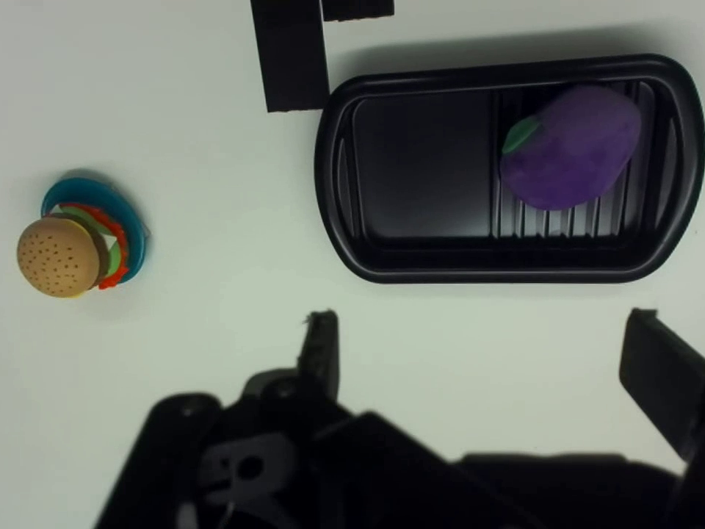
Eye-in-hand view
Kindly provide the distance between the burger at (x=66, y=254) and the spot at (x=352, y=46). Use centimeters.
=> The vector from the burger at (x=66, y=254) to the spot at (x=352, y=46) has a length of 27.4 cm.
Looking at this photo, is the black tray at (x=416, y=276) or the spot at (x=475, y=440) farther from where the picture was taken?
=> Comparing the black tray at (x=416, y=276) with the spot at (x=475, y=440), the object at greater depth is the spot at (x=475, y=440).
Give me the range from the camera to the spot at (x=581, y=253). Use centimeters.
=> In this image, the depth of the spot at (x=581, y=253) is roughly 39.7 cm.
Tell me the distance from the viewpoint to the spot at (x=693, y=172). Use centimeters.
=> The range from the camera to the spot at (x=693, y=172) is 33.8 cm.
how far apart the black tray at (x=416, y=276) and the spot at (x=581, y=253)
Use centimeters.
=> The segment joining the black tray at (x=416, y=276) and the spot at (x=581, y=253) has a length of 12.5 cm.
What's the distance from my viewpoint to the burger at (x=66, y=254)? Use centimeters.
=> The estimated depth of the burger at (x=66, y=254) from the camera is 43.6 cm.
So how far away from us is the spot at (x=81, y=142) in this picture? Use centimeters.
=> The scene depth at the spot at (x=81, y=142) is 46.0 cm.
